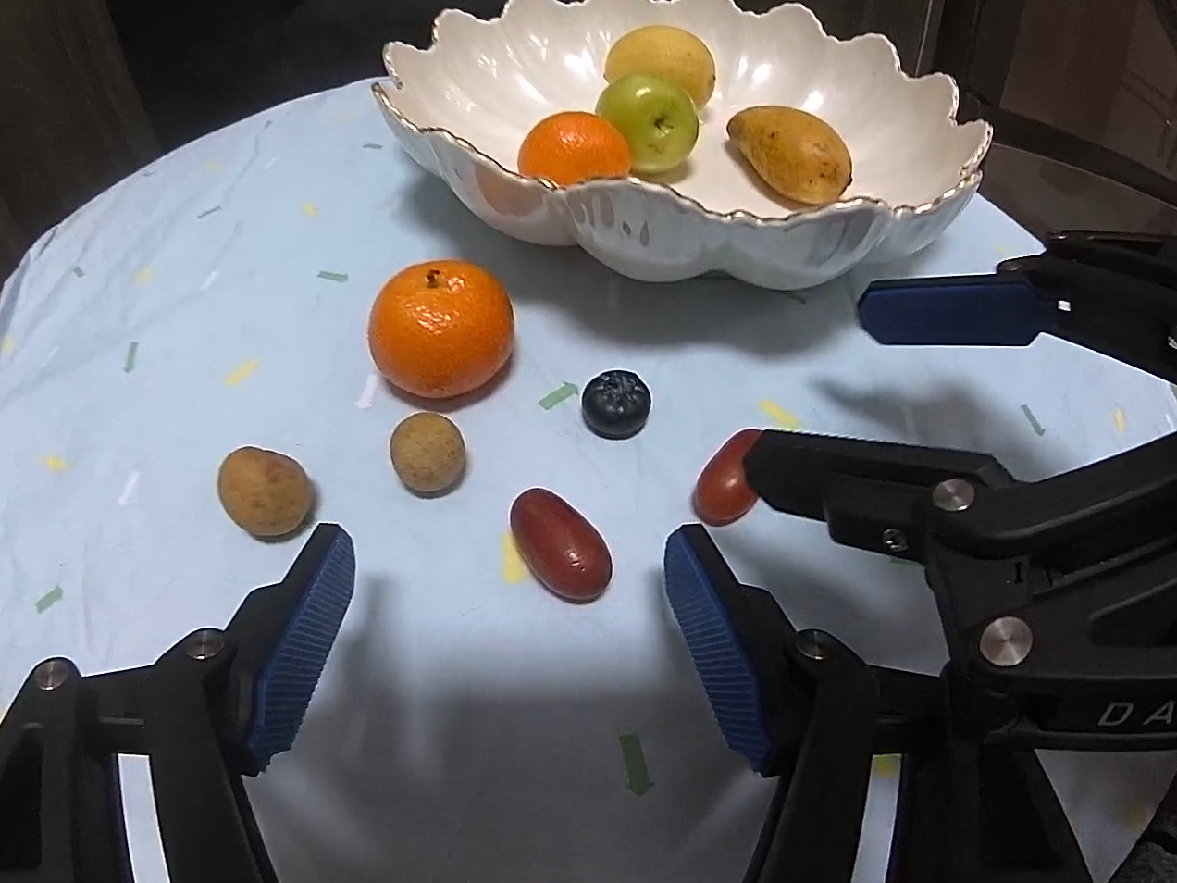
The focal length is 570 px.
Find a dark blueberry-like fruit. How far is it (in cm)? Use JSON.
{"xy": [615, 402], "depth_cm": 16.5}
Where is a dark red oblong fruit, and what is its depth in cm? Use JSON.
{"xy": [559, 543], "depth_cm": 13.4}
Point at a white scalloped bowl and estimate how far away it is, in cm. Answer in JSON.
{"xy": [461, 101], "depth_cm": 26.3}
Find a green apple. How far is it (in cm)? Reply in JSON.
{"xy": [656, 118], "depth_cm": 22.0}
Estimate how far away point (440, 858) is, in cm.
9.6
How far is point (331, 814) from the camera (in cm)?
10.3
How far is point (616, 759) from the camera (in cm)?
10.9
